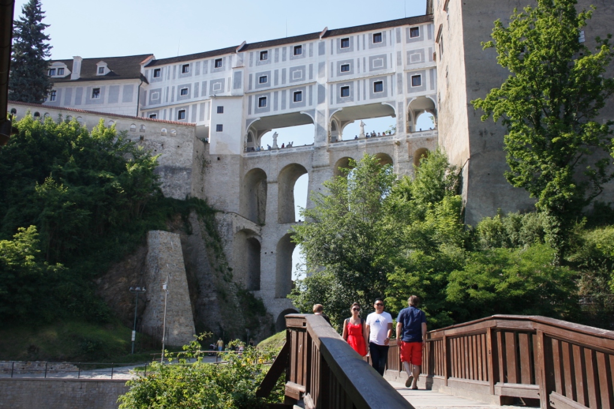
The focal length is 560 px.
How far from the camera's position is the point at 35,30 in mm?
47875

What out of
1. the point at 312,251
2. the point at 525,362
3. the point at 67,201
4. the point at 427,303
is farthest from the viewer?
the point at 67,201

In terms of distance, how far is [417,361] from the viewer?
28.5ft

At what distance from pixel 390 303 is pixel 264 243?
26.7 meters

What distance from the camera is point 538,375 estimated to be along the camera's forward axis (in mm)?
5641

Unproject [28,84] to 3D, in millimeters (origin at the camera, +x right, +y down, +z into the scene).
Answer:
(-23324, -10043, 46969)

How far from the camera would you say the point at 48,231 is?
32.7m

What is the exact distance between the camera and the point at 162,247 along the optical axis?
118ft

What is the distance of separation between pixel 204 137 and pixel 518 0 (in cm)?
3013

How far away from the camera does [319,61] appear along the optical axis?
153ft

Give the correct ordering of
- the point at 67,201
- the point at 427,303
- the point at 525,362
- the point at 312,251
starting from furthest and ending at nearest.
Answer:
the point at 67,201, the point at 312,251, the point at 427,303, the point at 525,362

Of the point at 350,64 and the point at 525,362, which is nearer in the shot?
the point at 525,362

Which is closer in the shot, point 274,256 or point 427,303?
point 427,303

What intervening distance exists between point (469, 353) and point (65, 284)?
1117 inches

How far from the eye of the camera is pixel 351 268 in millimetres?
21375

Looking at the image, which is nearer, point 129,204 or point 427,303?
point 427,303

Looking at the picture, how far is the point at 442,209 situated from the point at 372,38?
80.9 ft

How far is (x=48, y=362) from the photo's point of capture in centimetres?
2647

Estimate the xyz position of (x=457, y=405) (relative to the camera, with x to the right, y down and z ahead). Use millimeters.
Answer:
(1714, 2283, 6375)

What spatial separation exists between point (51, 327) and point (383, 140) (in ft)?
85.3

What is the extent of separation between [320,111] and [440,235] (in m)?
25.0

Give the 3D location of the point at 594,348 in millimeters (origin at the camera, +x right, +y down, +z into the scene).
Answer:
(2269, 1140, 4426)

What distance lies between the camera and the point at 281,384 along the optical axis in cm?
893
